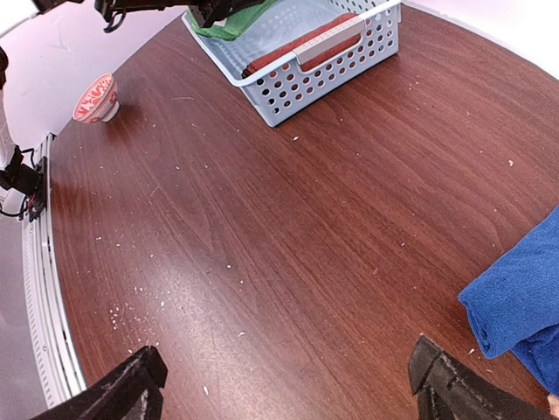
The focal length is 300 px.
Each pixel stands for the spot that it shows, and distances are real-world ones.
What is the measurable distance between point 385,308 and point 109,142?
20.16 inches

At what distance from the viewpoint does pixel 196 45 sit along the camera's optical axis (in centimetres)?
49.7

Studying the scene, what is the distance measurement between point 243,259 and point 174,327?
10.5 centimetres

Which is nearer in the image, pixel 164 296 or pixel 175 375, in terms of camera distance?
pixel 175 375

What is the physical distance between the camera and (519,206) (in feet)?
0.675

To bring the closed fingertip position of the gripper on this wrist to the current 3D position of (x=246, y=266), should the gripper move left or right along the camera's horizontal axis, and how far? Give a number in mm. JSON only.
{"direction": "left", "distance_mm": 37}

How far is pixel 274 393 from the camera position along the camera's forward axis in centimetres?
21.8

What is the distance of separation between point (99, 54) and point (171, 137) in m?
0.506

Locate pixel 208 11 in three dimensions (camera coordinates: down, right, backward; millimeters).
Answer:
(-221, -85, -277)

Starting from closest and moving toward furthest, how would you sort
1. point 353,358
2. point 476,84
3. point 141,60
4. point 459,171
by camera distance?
point 353,358
point 459,171
point 476,84
point 141,60

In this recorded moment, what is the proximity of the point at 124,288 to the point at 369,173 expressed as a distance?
1.014 ft

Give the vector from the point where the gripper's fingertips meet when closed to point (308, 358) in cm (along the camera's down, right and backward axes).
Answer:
(6.9, 1.9, -13.0)

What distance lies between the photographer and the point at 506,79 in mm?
254

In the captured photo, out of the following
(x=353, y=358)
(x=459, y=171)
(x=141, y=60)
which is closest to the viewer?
(x=353, y=358)

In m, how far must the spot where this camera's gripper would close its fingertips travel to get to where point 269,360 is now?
0.160

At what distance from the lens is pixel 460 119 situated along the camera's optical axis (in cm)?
25.7

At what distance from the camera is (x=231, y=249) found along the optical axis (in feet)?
0.948

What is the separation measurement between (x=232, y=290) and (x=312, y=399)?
0.123 metres

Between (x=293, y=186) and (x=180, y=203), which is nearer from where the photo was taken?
(x=293, y=186)

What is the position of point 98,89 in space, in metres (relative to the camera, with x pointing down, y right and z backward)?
(-0.233, -0.366, -0.473)

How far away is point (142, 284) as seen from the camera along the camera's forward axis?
12.25 inches

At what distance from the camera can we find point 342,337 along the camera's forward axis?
0.724ft

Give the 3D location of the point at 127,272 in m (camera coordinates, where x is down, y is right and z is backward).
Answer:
(0.080, -0.194, -0.327)

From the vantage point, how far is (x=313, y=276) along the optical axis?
0.251 metres

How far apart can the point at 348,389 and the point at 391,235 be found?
13.3cm

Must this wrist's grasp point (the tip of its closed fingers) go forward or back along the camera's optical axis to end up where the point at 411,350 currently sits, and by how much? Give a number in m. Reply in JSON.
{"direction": "forward", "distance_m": 0.105}

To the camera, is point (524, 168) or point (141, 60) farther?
point (141, 60)
